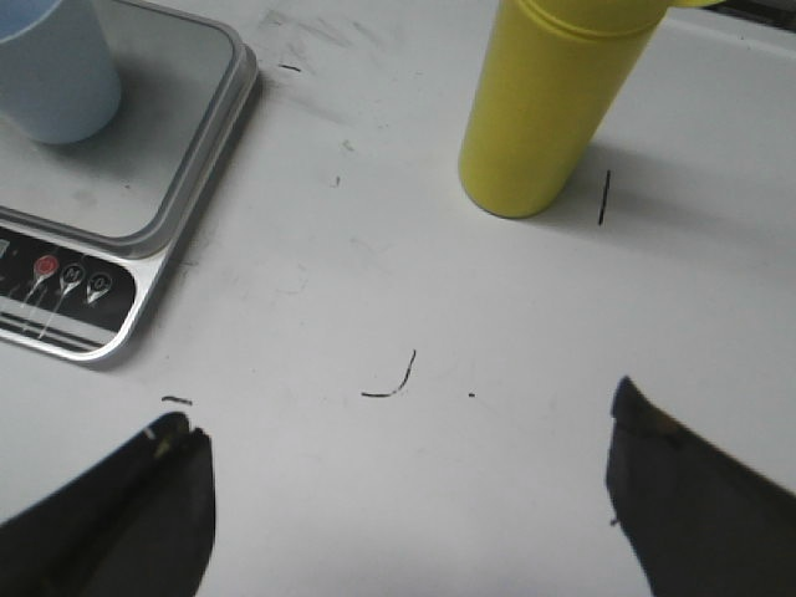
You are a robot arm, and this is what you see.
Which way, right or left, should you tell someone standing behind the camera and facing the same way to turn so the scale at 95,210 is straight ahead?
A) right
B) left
B)
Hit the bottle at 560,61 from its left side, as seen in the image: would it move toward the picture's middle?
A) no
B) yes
A)
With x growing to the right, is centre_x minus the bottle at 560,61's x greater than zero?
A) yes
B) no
B)
